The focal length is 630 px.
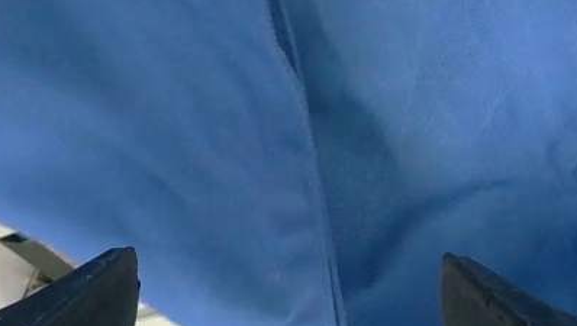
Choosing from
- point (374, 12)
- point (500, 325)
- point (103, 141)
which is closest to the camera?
point (500, 325)

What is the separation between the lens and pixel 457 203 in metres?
0.238

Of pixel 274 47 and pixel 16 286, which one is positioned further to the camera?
pixel 16 286

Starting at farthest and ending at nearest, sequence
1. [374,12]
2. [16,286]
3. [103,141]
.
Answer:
[16,286], [103,141], [374,12]

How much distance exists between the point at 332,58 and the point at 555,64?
0.223 ft

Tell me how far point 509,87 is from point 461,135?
0.079ft

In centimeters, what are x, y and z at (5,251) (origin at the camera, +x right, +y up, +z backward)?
(-16.5, -5.2, -36.4)

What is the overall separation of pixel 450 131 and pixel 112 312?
132 mm

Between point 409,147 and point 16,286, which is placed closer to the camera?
point 409,147

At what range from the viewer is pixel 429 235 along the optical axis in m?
0.251

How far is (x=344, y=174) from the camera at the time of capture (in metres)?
0.234

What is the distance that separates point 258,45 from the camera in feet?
0.613

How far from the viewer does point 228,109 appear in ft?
0.660

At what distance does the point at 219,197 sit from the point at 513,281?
0.402ft

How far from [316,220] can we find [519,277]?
0.098 meters

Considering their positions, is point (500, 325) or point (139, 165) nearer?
point (500, 325)

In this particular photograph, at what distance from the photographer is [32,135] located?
0.212 m

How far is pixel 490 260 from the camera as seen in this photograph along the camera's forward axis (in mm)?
253

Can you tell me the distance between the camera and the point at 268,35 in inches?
7.24

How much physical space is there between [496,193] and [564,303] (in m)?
0.046

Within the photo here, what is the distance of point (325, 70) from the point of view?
20.2 cm

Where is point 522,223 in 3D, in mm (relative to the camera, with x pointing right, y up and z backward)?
(92, -24, -244)

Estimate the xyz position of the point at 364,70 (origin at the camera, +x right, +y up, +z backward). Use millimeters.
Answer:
(24, 29, -200)
